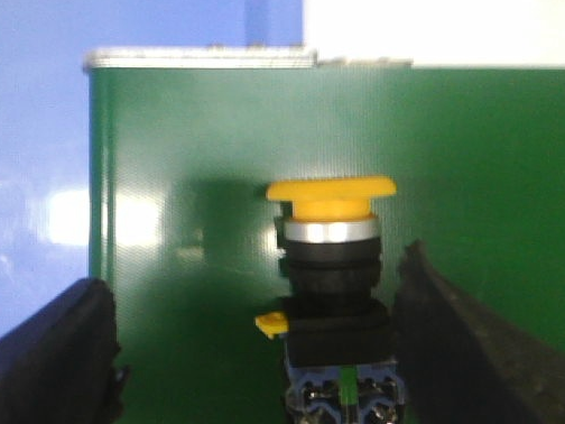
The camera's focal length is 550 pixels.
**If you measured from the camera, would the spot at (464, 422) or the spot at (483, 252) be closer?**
the spot at (464, 422)

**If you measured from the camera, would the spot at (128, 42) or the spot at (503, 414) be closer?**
the spot at (503, 414)

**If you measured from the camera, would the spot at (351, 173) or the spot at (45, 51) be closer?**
the spot at (351, 173)

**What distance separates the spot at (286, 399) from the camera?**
6.6 inches

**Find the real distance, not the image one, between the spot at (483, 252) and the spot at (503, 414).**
4.8 inches

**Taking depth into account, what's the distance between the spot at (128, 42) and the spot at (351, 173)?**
5.0 inches

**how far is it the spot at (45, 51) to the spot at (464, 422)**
9.1 inches

